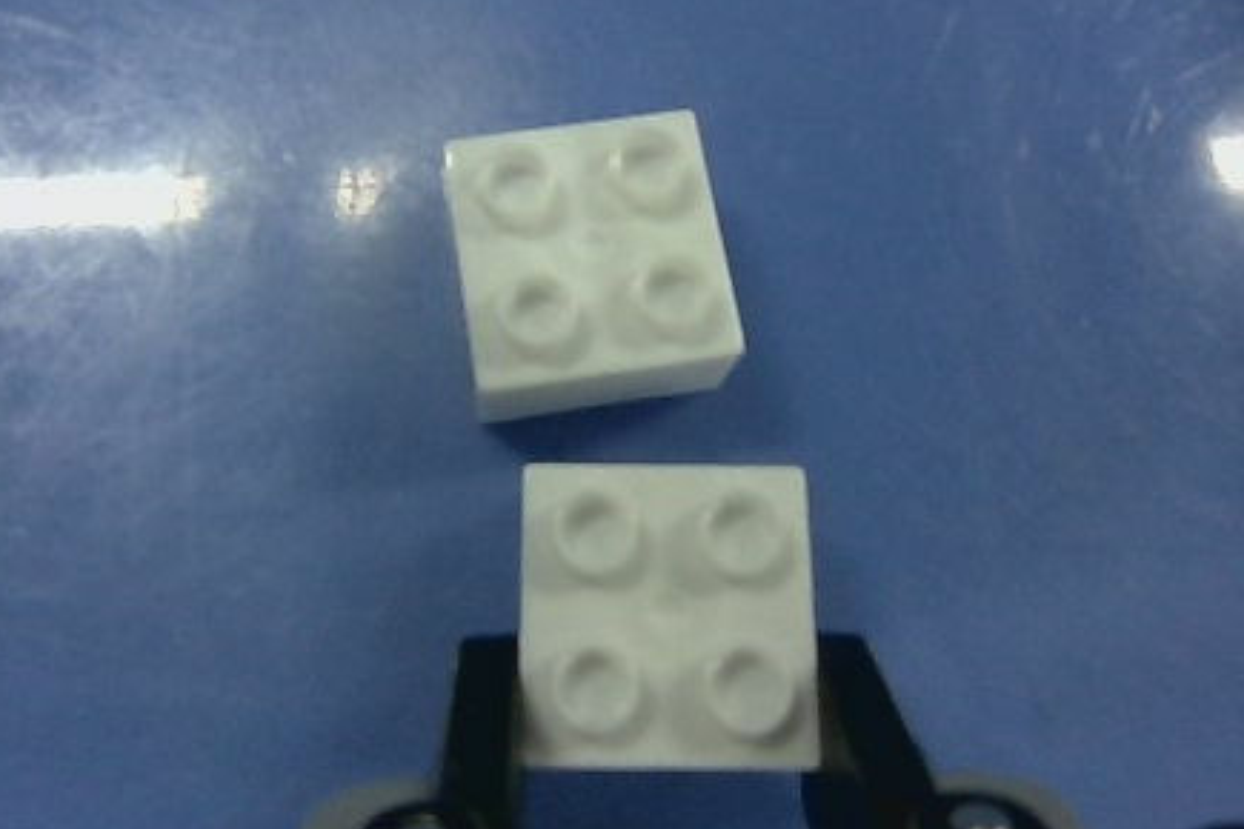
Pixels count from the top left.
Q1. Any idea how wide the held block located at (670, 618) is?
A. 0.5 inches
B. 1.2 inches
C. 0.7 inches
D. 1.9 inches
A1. B.

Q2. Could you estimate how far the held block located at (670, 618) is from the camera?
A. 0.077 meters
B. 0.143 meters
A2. B.

